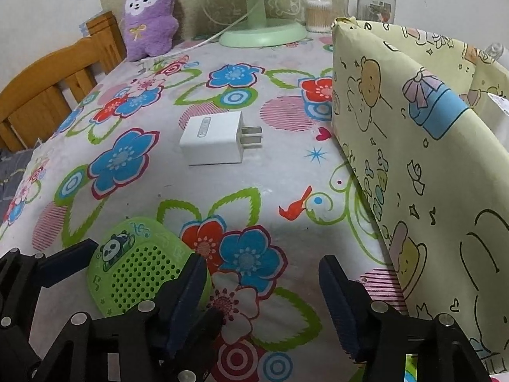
The depth at the yellow bag is 67mm.
From where the picture was taken, the tabletop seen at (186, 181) is about 177mm away.
Measured end to end, the white charger is approximately 64mm.
